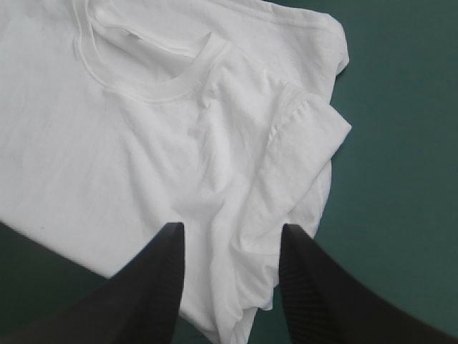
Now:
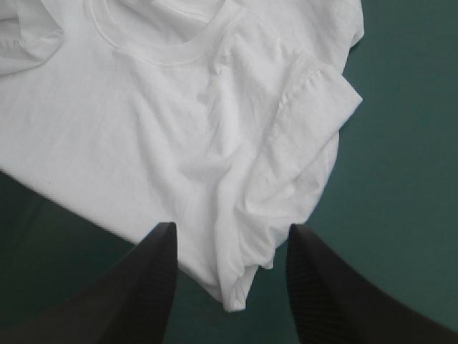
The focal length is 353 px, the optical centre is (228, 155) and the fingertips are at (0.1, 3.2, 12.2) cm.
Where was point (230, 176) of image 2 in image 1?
[223, 212]
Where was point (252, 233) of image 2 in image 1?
[248, 273]
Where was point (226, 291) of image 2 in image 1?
[224, 337]
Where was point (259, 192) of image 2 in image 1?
[253, 228]
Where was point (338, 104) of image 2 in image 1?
[327, 133]
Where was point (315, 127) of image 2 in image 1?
[306, 157]
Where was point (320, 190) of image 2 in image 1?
[315, 223]
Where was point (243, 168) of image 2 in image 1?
[237, 203]
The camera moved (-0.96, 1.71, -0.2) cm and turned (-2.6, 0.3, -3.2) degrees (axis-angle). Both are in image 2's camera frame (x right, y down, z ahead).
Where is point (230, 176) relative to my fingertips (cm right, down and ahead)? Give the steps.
Match in image 1: (223, 212)
Lens distortion: small
Without the rotation = (223, 212) rotated by (2.6, -0.3, 3.2) degrees = (218, 195)
Parallax in y = 195 − 176 = 19 px
Pixels from centre = 195 − 155 = 40 px
Depth = (focal length × move down − pixels from centre × move ahead) / parallax = (353 × 1.71 − 40 × (-0.2)) / 19 = (603.63 − (-8)) / 19 = 611.63 / 19 = 32.2 cm
Right of the camera = (x − centre x) × depth / focal length = (230 − 228) × 32.2 / 353 = 0.2 cm
Down from the camera = (y − centre y) × depth / focal length = (176 − 155) × 32.2 / 353 = 1.9 cm
From the fingertips = (right, down, depth) − fingertips = (0.2, 1.9, 32.2) − (0.1, 3.2, 12.2) = (0.1, -1.3, 20.0) cm
Between the fingers? no
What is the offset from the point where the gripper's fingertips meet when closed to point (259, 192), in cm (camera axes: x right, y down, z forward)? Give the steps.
Match in image 1: (253, 228)
Lens distortion: small
Without the rotation = (253, 228) rotated by (2.6, -0.3, 3.2) degrees = (247, 213)
Parallax in y = 213 − 192 = 21 px
Pixels from centre = 213 − 155 = 58 px
Depth = (focal length × move down − pixels from centre × move ahead) / parallax = (353 × 1.71 − 58 × (-0.2)) / 21 = (603.63 − (-11.6)) / 21 = 615.23 / 21 = 29.3 cm
Right of the camera = (x − centre x) × depth / focal length = (259 − 228) × 29.3 / 353 = 2.6 cm
Down from the camera = (y − centre y) × depth / focal length = (192 − 155) × 29.3 / 353 = 3.1 cm
From the fingertips = (right, down, depth) − fingertips = (2.6, 3.1, 29.3) − (0.1, 3.2, 12.2) = (2.5, -0.1, 17.1) cm
Between the fingers? no
